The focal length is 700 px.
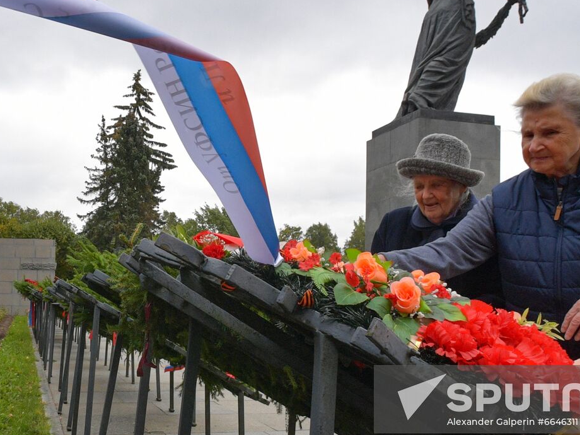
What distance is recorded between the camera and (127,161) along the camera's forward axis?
45433 mm

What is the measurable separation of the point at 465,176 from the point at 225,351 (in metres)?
1.14

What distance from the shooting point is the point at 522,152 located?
215 centimetres

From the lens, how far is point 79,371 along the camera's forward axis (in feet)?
17.1

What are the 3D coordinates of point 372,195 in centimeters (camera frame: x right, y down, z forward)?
(110, -30, 930)

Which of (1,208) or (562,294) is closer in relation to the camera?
(562,294)

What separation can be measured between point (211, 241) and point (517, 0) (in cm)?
786

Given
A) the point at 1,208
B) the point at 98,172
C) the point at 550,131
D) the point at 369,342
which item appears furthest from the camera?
the point at 1,208

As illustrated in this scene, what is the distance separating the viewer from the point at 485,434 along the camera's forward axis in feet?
4.41

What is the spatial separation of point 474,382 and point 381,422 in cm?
32

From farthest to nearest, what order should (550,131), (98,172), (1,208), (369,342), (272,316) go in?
(1,208)
(98,172)
(550,131)
(272,316)
(369,342)

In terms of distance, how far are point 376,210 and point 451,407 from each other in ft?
25.5

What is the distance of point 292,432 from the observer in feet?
12.5

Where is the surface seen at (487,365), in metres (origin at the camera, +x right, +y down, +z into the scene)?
(0.37, 0.28, 1.31)

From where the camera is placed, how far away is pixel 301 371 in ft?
5.53

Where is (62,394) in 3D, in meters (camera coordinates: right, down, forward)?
(-2.15, 1.67, 6.91)

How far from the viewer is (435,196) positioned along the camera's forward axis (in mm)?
2747

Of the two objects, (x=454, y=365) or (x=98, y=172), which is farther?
(x=98, y=172)

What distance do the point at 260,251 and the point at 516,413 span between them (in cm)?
61

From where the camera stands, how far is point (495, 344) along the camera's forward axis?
1363 mm

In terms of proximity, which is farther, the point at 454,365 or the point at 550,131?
the point at 550,131

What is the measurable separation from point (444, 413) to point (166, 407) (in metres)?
6.38

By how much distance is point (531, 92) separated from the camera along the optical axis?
6.83 ft
